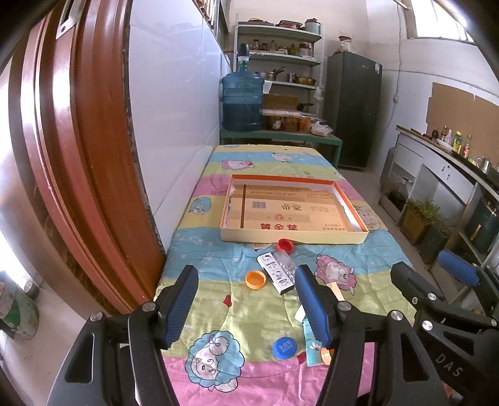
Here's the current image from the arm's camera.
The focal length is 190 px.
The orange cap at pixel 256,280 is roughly 3.3cm across.
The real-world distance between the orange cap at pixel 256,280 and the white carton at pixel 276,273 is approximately 3.4cm.
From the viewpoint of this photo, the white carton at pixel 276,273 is 28.7cm away.
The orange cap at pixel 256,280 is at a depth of 28.1cm.
